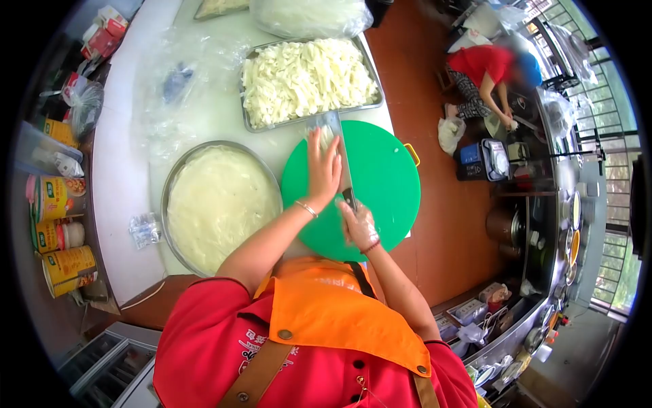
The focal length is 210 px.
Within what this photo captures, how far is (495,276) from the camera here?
1281 mm

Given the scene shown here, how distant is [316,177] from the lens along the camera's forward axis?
46.7cm

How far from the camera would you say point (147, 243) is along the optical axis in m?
0.47

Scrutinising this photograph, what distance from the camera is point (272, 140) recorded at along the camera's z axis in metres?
0.58

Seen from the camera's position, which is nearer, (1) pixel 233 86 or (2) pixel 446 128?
(1) pixel 233 86

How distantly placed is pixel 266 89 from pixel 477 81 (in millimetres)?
1364

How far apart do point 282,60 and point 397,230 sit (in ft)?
2.07

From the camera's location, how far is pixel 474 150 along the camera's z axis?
4.052ft

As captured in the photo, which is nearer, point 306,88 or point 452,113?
point 306,88

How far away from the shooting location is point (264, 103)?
0.52 m

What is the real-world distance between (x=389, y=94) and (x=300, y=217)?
1.51 meters

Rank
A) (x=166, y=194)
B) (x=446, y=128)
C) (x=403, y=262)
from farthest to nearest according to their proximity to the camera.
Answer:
(x=403, y=262), (x=446, y=128), (x=166, y=194)

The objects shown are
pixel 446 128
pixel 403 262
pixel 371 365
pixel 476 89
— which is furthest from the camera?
pixel 403 262

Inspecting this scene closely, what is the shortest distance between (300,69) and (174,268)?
2.553 ft

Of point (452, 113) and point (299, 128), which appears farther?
point (452, 113)

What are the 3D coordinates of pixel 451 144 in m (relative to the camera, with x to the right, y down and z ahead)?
(0.956, -0.479, 1.371)

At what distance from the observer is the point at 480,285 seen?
1.32 metres

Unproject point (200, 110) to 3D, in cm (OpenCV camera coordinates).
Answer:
(-40.1, -30.2, 51.7)

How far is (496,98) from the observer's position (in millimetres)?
1117

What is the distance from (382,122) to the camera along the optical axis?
0.62 metres

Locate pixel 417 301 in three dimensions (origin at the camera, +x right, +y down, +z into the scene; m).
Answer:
(0.191, 0.205, 0.386)

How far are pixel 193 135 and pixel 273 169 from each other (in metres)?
0.30

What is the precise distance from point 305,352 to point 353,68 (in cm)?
71.5
